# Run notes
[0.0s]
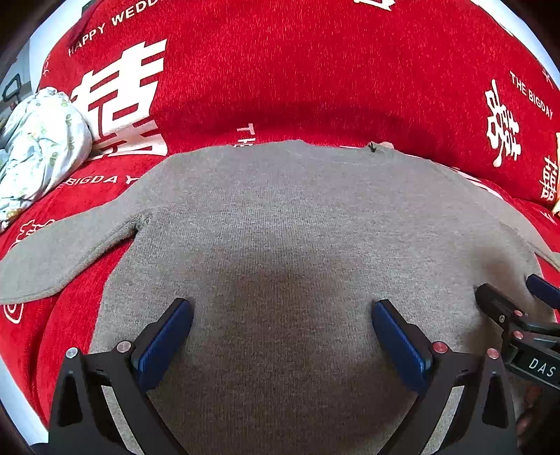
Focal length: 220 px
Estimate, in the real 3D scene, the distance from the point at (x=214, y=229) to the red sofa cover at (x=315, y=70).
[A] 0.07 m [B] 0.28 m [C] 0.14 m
[B]
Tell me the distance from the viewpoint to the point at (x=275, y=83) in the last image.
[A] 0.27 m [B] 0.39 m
[A]
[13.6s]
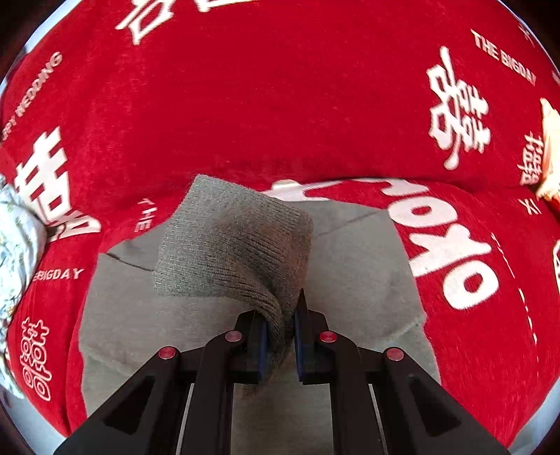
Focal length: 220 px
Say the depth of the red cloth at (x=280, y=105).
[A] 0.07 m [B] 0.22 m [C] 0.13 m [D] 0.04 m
[B]
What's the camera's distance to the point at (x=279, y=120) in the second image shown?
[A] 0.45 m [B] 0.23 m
[B]
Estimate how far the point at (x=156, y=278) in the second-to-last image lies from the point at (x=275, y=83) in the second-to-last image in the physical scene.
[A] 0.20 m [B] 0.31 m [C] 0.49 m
[B]
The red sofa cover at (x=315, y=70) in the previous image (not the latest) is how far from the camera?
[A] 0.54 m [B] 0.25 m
[B]
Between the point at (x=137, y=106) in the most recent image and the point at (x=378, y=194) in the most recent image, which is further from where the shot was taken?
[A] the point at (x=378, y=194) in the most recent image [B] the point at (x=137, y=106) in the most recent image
[A]
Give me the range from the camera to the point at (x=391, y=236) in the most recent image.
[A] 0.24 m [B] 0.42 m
[A]
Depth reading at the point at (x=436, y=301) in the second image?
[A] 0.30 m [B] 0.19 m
[B]
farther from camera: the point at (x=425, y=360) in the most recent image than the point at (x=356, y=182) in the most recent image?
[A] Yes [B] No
[B]
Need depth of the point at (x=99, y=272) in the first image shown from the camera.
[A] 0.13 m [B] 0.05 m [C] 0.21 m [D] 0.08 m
[A]
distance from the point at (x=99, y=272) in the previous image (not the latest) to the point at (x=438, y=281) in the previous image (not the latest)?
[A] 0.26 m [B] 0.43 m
[A]
